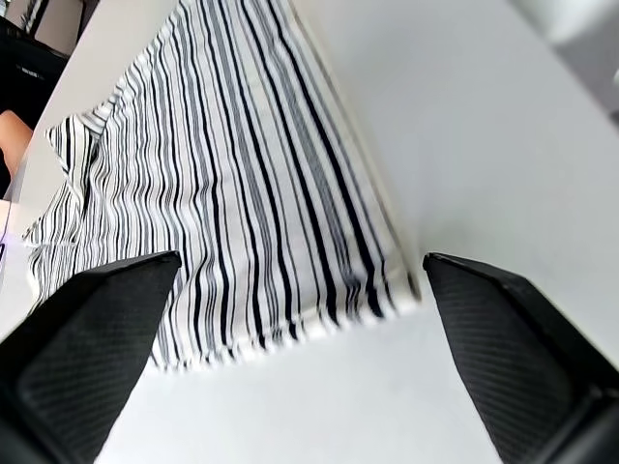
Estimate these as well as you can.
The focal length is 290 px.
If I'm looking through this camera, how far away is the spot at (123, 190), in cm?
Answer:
The depth is 24.1 centimetres.
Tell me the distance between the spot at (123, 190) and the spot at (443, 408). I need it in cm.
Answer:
Just about 26.4 centimetres.
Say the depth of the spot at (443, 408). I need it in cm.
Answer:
I'd estimate 9.2 centimetres.
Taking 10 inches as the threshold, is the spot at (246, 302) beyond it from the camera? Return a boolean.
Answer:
false
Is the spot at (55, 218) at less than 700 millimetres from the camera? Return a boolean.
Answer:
true
